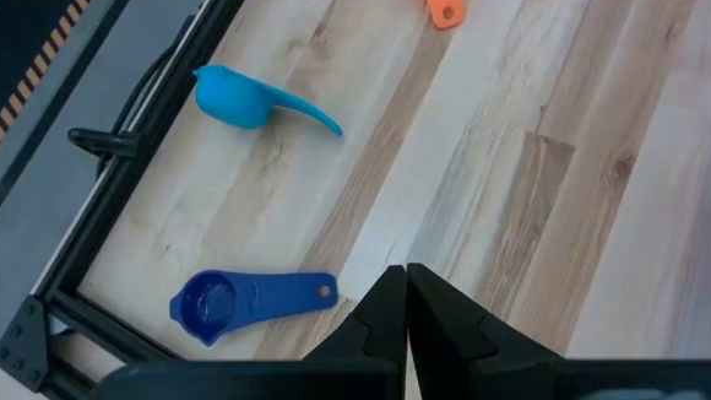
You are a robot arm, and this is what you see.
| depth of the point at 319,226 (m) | 0.342 |
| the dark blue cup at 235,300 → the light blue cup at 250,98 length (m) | 0.166 |
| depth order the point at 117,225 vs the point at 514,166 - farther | point at 117,225 |
